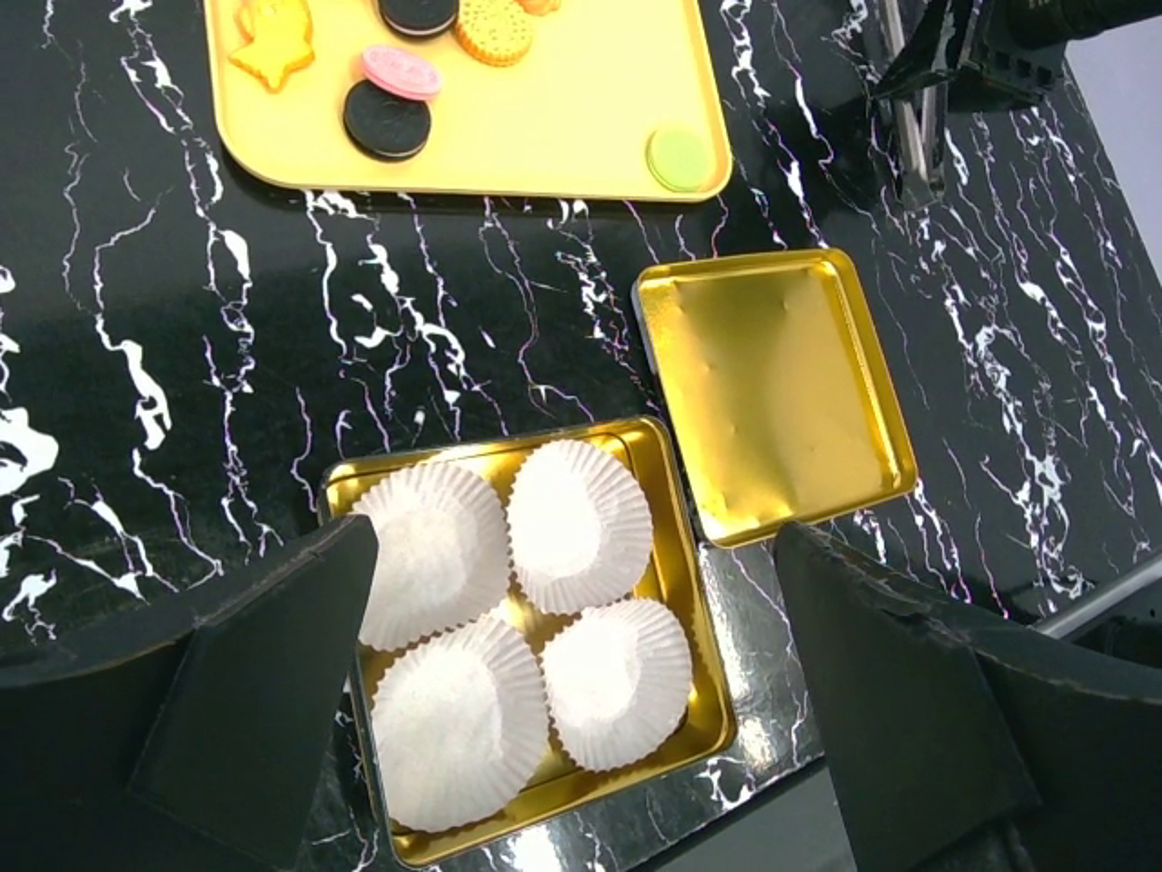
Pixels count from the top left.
- For a robot that picked up the gold tin located at (x=768, y=362), which way would it carry it to reach the pink cookie located at (x=393, y=68), left or right in the frame?
a: right b: left
- b: left
- Is the width of the black cookie located at (x=389, y=126) larger than 30 mm?
a: Yes b: No
- a: Yes
- To drag the gold tin located at (x=768, y=362) across to the smooth yellow tray located at (x=554, y=126), does it go up or down in the image?
a: up b: down
- a: up
- If the robot picked up the pink cookie located at (x=393, y=68), which way would it have to carry it in the image to reach the gold tin located at (x=768, y=362), down or up?
a: up b: down
- b: down
- From the camera's view, does the gold tin located at (x=768, y=362) sit to the right or to the left of the black cookie located at (x=389, y=126)?
a: left b: right
- b: right
- relative to the smooth yellow tray located at (x=554, y=126), is the gold tin located at (x=768, y=362) left or right in the picture?
a: left b: right
- b: right
